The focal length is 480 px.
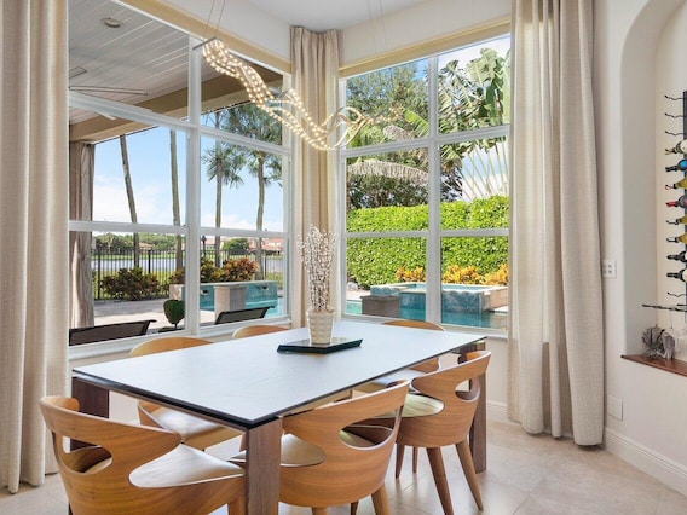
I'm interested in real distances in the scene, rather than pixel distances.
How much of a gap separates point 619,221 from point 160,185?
10.2 feet

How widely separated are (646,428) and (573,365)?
0.50 metres

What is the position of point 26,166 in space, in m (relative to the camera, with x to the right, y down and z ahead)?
(-1.71, -0.49, 2.53)

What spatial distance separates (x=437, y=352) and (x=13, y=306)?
2.23 meters

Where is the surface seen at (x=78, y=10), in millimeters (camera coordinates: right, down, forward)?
(-1702, -1586, 3017)

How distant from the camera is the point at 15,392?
8.13ft

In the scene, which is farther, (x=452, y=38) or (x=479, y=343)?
(x=452, y=38)

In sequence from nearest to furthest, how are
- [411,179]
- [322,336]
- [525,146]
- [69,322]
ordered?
1. [322,336]
2. [69,322]
3. [525,146]
4. [411,179]

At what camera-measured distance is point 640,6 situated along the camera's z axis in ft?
9.30

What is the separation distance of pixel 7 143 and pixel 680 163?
3707mm

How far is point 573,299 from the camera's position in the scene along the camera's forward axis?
3.17m

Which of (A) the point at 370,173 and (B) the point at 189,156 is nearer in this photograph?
(B) the point at 189,156

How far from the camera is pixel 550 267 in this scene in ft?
10.7

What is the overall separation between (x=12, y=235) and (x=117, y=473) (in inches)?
72.3

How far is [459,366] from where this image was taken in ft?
6.61

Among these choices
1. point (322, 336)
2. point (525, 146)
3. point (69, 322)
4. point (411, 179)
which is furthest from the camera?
point (411, 179)

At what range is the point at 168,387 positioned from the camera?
5.36ft

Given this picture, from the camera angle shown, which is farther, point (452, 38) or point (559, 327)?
point (452, 38)

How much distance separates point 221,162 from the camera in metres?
4.00

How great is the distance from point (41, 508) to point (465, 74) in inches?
160

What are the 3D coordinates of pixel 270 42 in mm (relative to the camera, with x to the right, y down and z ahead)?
(-656, -1923, 4276)

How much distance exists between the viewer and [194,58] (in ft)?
12.3

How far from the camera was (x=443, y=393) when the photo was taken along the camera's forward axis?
6.64ft
